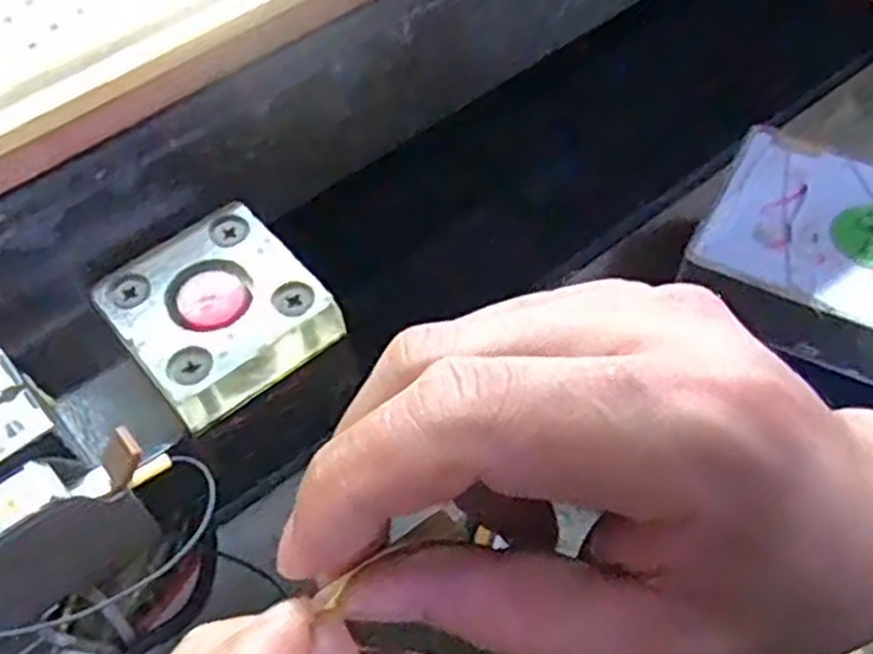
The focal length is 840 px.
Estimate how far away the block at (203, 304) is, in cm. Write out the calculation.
Edge pixels: (138, 365), (296, 255)
Actual size ≈ 4.3 cm
Size in pixels = sqrt((296 - 138)^2 + (365 - 255)^2) = 193 px
Distance from the camera = focal length * actual size / size in pixels = 840 * 4.3 / 193 = 18.7 cm
